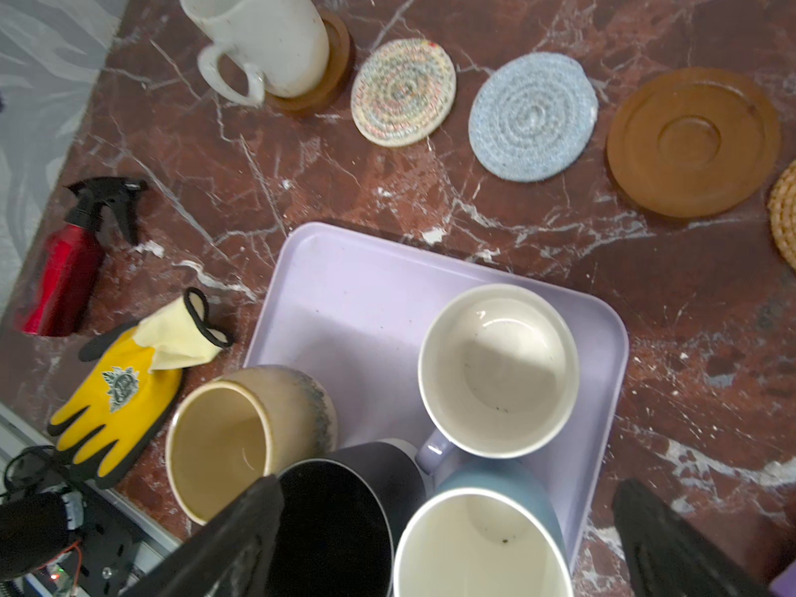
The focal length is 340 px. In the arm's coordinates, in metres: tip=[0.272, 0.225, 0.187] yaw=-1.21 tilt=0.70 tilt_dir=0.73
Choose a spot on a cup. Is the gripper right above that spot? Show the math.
Cup: pixel (280, 432)
Spot straight below the gripper: (492, 426)
Error right in the image ≈ -0.133 m
Error up in the image ≈ -0.005 m
Image right, in the arm's axes = (cos(yaw), sin(yaw)) = (cos(-1.21), sin(-1.21)) = (0.353, -0.936)
Image up, in the arm's axes = (-sin(yaw), cos(yaw)) = (0.936, 0.353)
Move = error right × image right + error up × image up = -0.133 × (0.353, -0.936) + (-0.005) × (0.936, 0.353) = (-0.052, 0.123) m
New position = tip + move = (0.272, 0.225) + (-0.052, 0.123) = (0.220, 0.348) m
Length of the move = √((-0.052)² + 0.123²) = 0.134 m
Lined up (within 0.02 m)? 0.134 ≥ 0.02, so no
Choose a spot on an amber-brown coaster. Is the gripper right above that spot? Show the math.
Amber-brown coaster: pixel (694, 131)
Spot straight below the gripper: (492, 426)
Error right in the image ≈ 0.148 m
Error up in the image ≈ 0.191 m
Image right, in the arm's axes = (cos(yaw), sin(yaw)) = (cos(-1.21), sin(-1.21)) = (0.353, -0.936)
Image up, in the arm's axes = (-sin(yaw), cos(yaw)) = (0.936, 0.353)
Move = error right × image right + error up × image up = 0.148 × (0.353, -0.936) + 0.191 × (0.936, 0.353) = (0.231, -0.071) m
New position = tip + move = (0.272, 0.225) + (0.231, -0.071) = (0.503, 0.154) m
Length of the move = √(0.231² + (-0.071)²) = 0.242 m
Lined up (within 0.02 m)? 0.242 ≥ 0.02, so no
